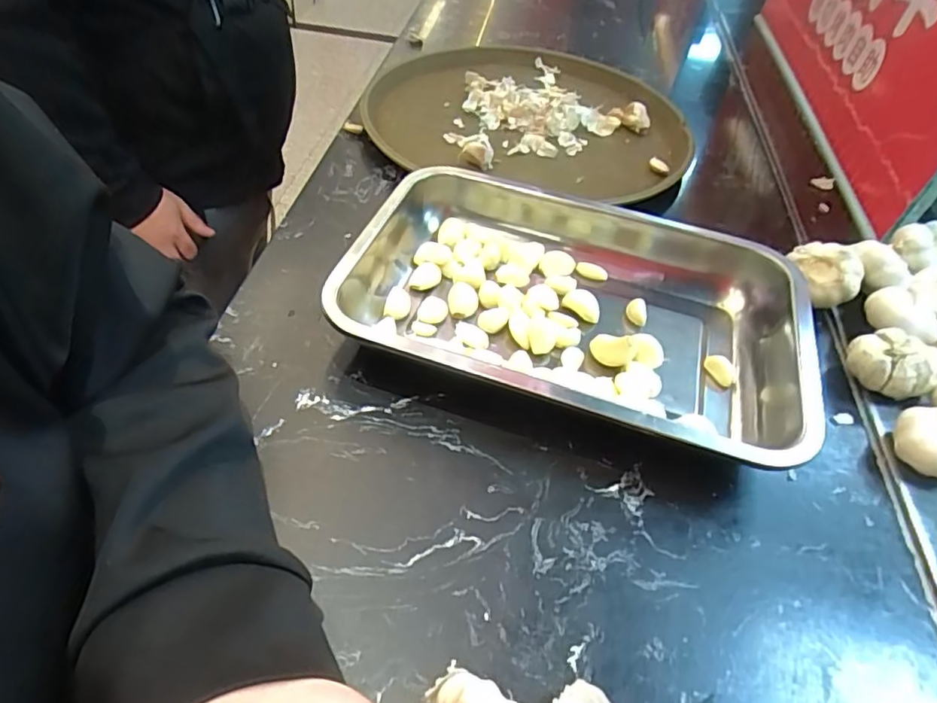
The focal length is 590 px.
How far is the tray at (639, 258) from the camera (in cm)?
44.4
